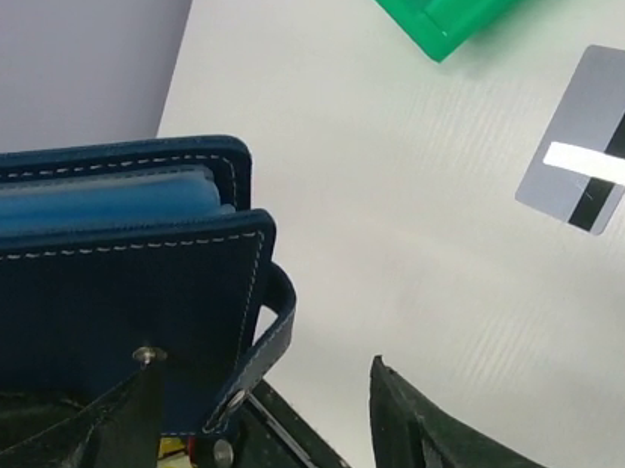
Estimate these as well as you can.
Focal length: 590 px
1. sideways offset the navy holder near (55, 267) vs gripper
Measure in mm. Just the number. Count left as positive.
+37
